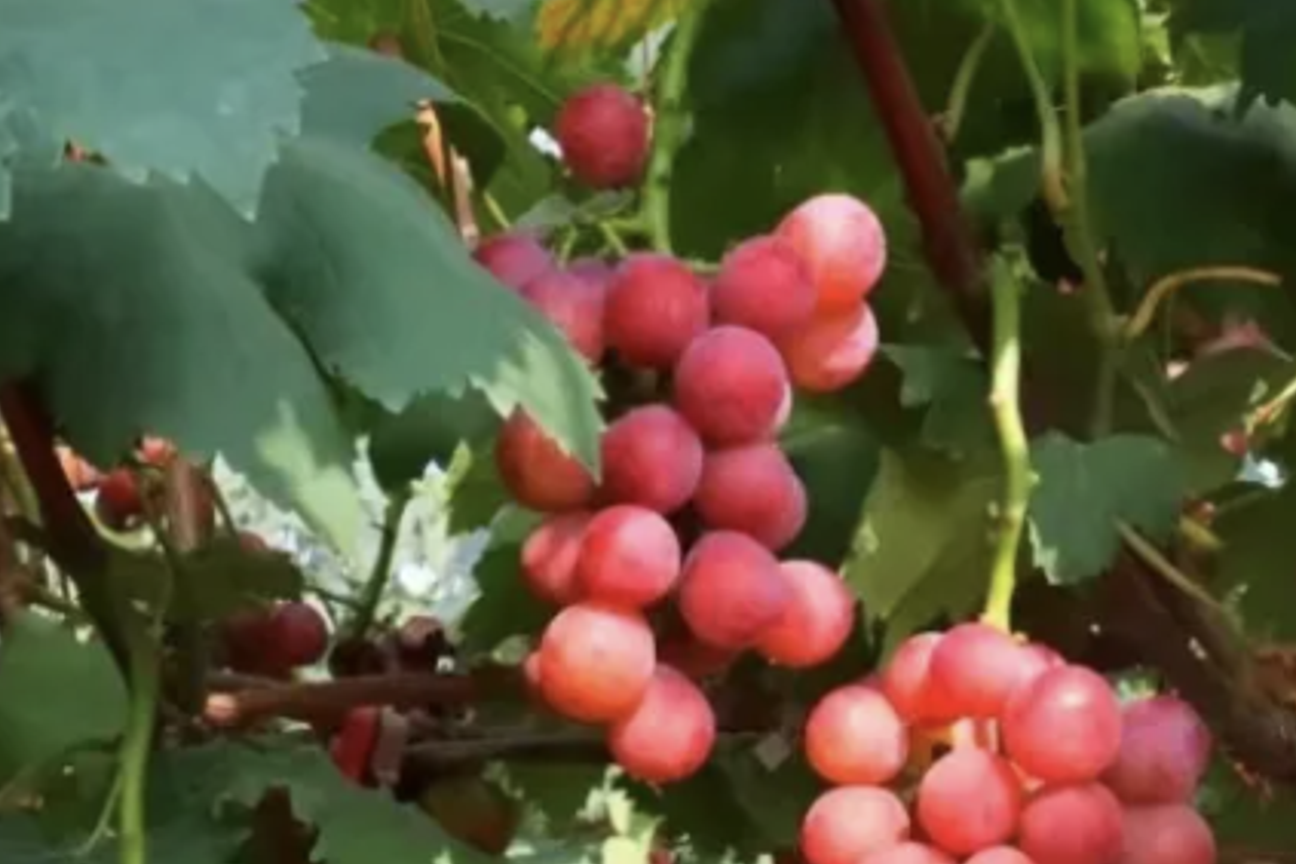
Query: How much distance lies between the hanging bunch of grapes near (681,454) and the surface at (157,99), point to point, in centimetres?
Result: The distance is about 14.2 centimetres.
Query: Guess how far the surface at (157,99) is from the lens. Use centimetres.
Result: It's roughly 69.0 centimetres from the lens.
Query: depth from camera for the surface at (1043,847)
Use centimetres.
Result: The surface at (1043,847) sits about 76.6 centimetres away.
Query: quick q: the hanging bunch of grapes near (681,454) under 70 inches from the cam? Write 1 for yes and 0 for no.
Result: 1
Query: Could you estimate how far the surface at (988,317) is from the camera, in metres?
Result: It's about 0.850 metres away.
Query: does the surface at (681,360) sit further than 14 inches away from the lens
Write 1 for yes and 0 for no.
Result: 1
